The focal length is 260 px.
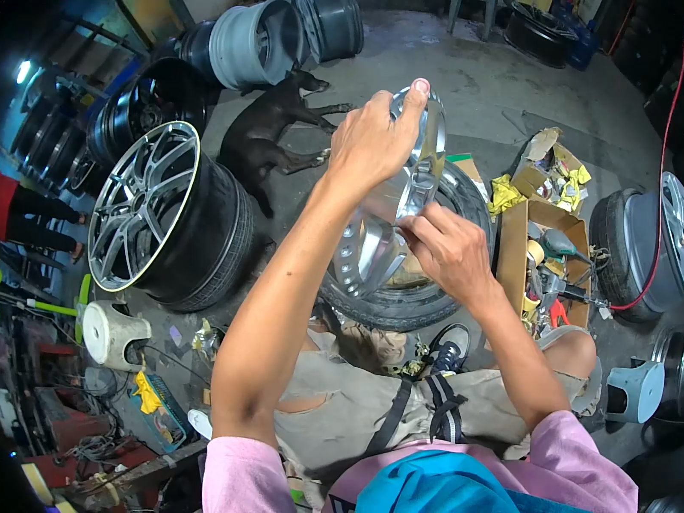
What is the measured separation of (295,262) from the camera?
8.08 inches

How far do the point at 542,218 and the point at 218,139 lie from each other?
1377 millimetres

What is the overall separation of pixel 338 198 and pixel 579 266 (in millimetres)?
884

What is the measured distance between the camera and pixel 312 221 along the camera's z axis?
208mm

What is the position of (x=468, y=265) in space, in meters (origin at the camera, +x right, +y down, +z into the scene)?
(0.143, 0.010, 0.274)

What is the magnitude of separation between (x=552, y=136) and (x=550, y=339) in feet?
2.663

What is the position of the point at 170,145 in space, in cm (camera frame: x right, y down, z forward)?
(-55.3, -35.4, 64.7)

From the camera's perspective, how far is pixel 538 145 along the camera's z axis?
687 mm

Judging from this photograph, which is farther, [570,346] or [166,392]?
[166,392]

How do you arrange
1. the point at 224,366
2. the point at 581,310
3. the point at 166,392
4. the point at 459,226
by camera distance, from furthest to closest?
the point at 166,392 > the point at 581,310 > the point at 459,226 > the point at 224,366

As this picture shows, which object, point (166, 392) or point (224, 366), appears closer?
point (224, 366)

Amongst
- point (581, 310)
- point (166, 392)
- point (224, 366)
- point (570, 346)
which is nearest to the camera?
point (224, 366)

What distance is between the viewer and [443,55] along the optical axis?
102.2 cm

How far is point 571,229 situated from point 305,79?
1.263 meters

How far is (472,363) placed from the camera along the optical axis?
671mm

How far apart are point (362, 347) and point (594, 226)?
0.974 metres

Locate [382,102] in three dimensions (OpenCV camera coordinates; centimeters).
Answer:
(3.8, -16.0, 23.5)

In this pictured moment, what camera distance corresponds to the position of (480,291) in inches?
11.31

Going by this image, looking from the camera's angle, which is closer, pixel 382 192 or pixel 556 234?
pixel 382 192

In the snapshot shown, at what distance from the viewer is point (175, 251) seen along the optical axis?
56.7cm

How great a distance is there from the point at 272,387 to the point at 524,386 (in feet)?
1.040

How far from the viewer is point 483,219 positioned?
635mm

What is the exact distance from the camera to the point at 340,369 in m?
0.335
